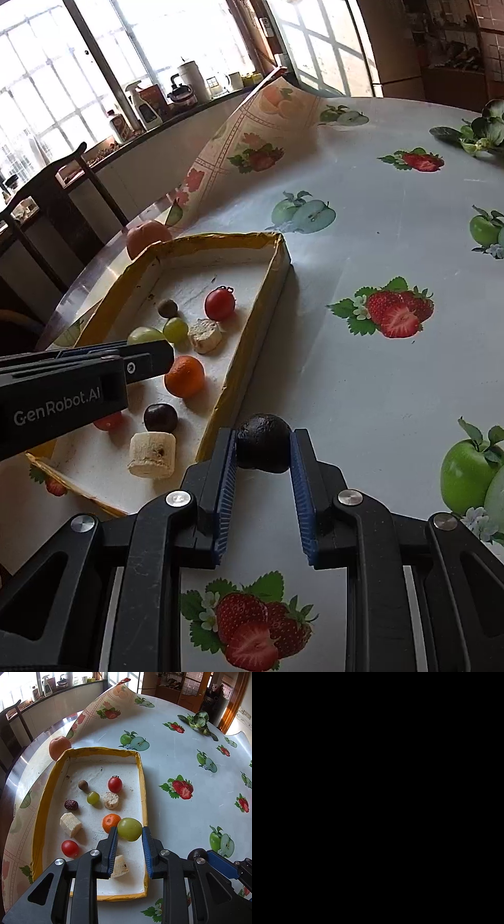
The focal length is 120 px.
lens-to-green fruit at (x=129, y=829) distance (mm) ... 113
spatial distance the orange at (x=110, y=822) to the green fruit at (x=129, y=829) (mm) ... 82
the orange at (x=110, y=822) distance from lens (mm) ... 190
point (x=183, y=884) depth value (mm) ... 47
true distance point (x=124, y=812) to point (x=70, y=851) (mm) ... 124
point (x=186, y=865) to point (x=183, y=884) straight line (mm) ... 21
point (x=86, y=764) / point (x=199, y=843) distance (mm) ... 321
point (x=207, y=719) camera depth (mm) ... 373
